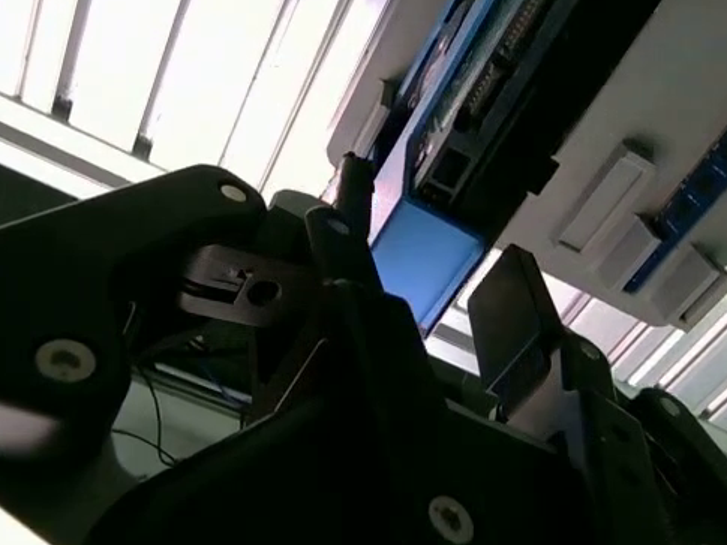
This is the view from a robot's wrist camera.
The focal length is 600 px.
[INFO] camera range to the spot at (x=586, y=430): 88 mm
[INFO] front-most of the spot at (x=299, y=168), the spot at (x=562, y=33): the spot at (x=562, y=33)
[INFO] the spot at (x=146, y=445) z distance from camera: 1322 mm
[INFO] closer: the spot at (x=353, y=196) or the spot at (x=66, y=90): the spot at (x=353, y=196)
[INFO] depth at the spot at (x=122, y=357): 69 mm
